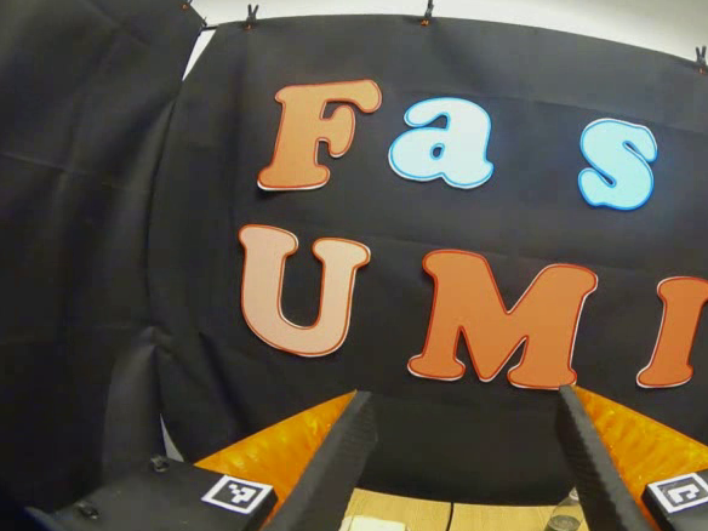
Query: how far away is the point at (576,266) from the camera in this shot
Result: about 68.2 cm
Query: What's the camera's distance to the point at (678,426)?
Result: about 58.0 cm
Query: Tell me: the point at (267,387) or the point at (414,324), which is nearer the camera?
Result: the point at (414,324)
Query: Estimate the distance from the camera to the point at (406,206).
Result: about 81.7 cm
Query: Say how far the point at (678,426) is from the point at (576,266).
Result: about 51.9 cm
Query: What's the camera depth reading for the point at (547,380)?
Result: about 71.3 cm
